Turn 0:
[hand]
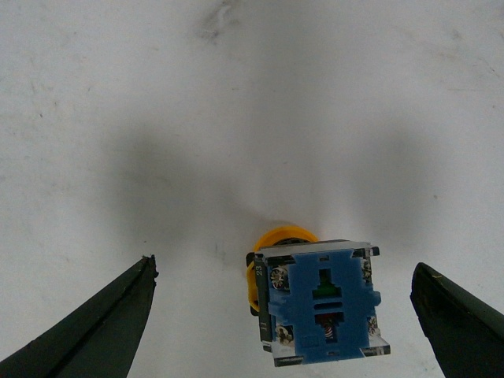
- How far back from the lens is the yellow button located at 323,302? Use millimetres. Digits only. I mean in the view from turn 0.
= 86
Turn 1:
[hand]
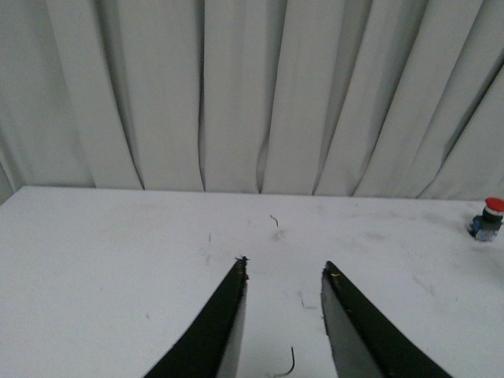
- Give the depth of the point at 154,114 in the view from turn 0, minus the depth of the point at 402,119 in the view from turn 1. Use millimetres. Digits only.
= -364
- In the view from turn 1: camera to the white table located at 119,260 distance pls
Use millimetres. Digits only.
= 482
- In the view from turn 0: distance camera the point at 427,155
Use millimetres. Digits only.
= 168
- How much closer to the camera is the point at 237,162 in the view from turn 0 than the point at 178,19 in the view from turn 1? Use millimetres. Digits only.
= 275
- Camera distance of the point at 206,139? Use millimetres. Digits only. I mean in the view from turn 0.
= 164
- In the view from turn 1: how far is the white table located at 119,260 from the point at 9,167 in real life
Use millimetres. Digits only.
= 315
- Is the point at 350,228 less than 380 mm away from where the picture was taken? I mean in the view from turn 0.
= Yes.
